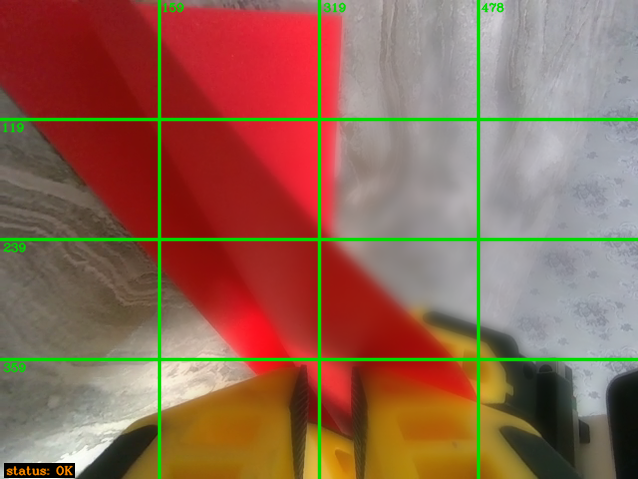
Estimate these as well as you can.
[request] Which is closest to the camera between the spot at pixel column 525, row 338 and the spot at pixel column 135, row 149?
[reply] the spot at pixel column 135, row 149
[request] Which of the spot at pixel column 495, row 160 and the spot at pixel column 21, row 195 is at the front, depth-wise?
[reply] the spot at pixel column 21, row 195
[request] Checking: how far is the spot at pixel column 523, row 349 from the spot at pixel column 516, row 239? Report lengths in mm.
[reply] 313 millimetres
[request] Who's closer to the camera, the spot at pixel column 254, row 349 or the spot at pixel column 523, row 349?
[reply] the spot at pixel column 254, row 349
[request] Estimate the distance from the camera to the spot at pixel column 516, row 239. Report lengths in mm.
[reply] 407 millimetres
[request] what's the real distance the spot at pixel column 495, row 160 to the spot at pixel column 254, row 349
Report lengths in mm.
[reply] 212 millimetres
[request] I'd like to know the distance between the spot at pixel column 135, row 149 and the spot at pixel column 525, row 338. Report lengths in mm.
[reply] 689 millimetres
